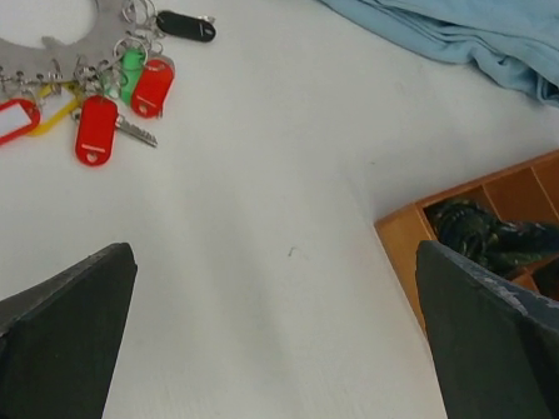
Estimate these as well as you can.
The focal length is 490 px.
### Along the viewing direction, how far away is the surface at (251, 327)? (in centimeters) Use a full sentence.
The distance from the camera to the surface at (251, 327) is 32.0 centimeters.

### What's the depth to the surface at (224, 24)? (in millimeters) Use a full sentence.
The camera is separated from the surface at (224, 24) by 405 millimeters.

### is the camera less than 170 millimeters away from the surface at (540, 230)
no

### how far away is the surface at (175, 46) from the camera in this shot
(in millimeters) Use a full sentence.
The z-distance from the camera to the surface at (175, 46) is 372 millimeters.

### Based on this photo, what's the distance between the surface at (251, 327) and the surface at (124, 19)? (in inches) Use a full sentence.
As the crow flies, the surface at (251, 327) to the surface at (124, 19) is 9.4 inches.

